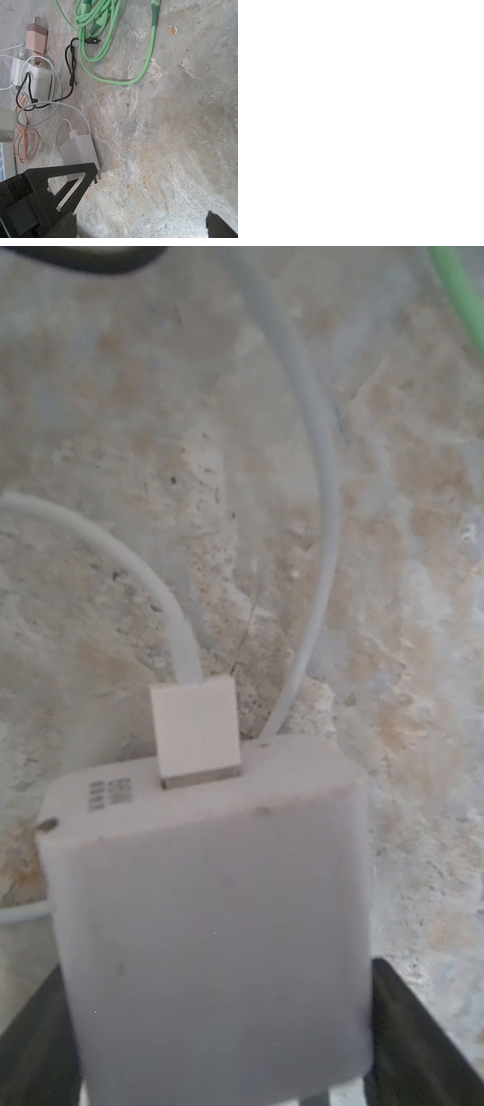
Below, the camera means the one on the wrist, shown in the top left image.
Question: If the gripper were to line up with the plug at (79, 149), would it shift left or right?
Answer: left

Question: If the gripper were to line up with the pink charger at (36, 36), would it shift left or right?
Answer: left

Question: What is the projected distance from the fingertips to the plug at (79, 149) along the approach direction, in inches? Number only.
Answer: 4.9

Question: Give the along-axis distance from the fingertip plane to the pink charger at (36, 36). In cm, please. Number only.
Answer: 30.2

